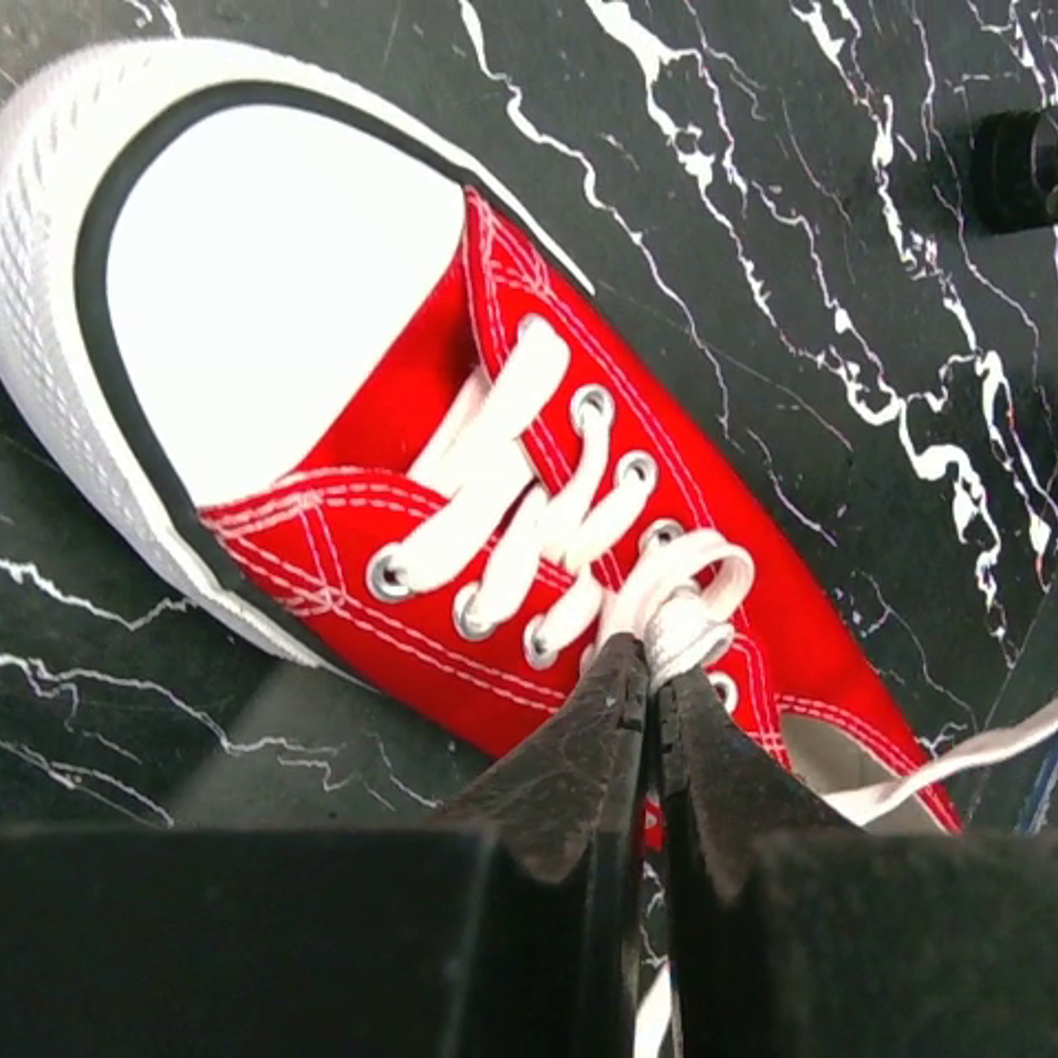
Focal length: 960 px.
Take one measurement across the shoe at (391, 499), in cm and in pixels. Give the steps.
True size: about 8.3 cm
Opposite edges: (245, 636), (595, 311)
Size in pixels = sqrt((595 - 245)^2 + (636 - 311)^2) = 478 px
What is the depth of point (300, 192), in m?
0.132
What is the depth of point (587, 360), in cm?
17.1
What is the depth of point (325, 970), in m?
0.030
